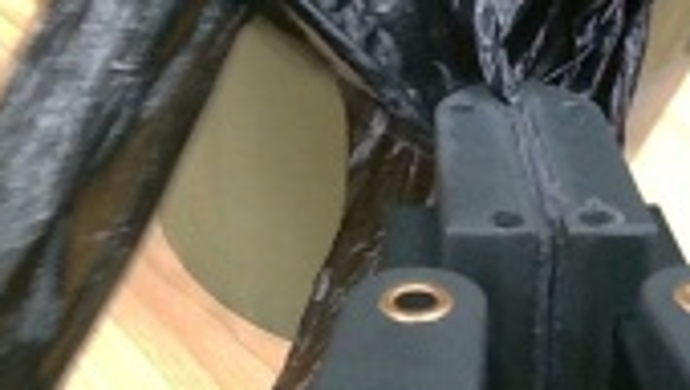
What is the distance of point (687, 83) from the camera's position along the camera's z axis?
0.409 m

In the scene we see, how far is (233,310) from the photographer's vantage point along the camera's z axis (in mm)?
294

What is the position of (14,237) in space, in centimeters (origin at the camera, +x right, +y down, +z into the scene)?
(-3.9, 0.5, 11.2)

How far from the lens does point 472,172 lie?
0.088 meters

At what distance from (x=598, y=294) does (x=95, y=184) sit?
0.221 ft

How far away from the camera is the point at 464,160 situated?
0.091m

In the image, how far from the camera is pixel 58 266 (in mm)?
116

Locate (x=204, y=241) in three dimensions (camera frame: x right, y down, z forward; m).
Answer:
(-0.042, 0.013, 0.280)

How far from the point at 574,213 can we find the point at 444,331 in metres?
0.021

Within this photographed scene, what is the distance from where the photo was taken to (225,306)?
0.298m

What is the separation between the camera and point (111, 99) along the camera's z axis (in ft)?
0.383

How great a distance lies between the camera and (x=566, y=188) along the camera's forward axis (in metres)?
0.085

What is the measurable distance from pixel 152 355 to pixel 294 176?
0.100 meters

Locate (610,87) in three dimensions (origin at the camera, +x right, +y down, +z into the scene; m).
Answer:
(0.040, -0.016, 0.128)

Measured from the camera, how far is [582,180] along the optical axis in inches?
3.35
